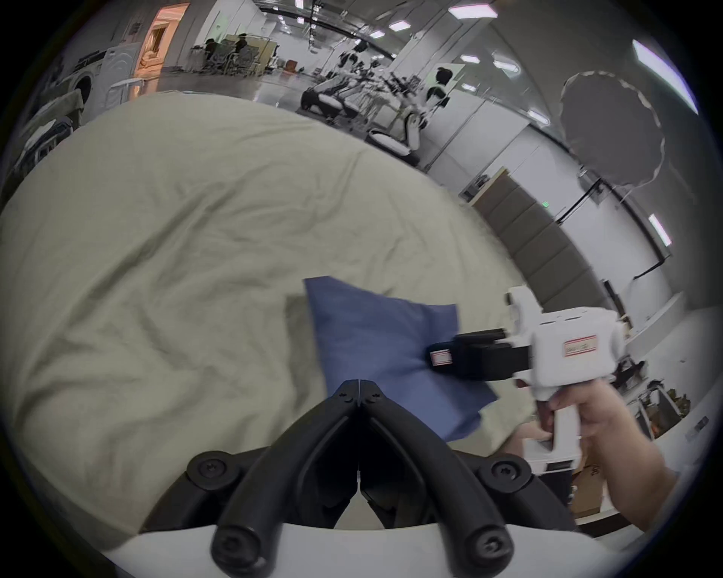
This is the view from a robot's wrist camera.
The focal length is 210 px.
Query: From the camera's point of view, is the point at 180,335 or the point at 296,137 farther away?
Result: the point at 296,137
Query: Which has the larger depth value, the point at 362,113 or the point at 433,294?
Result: the point at 362,113
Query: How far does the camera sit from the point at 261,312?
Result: ~7.3 inches
